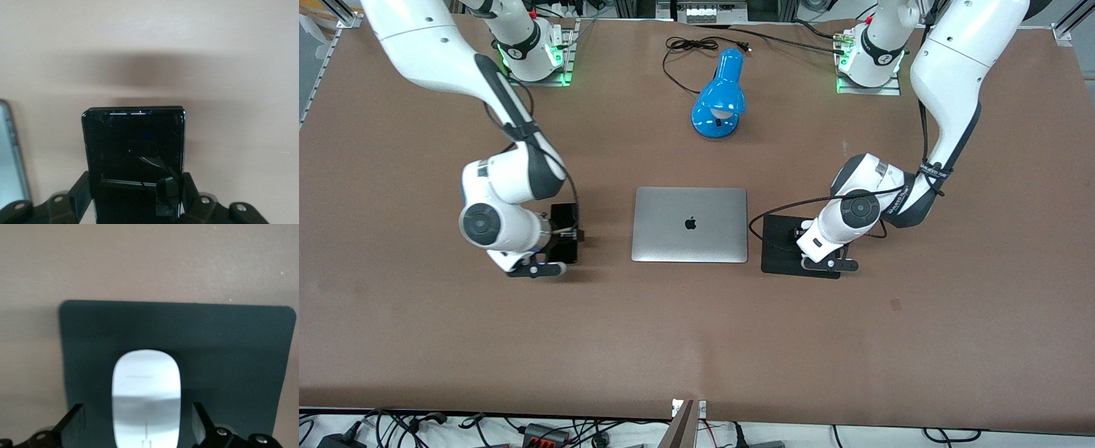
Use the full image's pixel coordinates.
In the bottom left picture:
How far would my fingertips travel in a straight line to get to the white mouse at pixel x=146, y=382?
2.9 cm
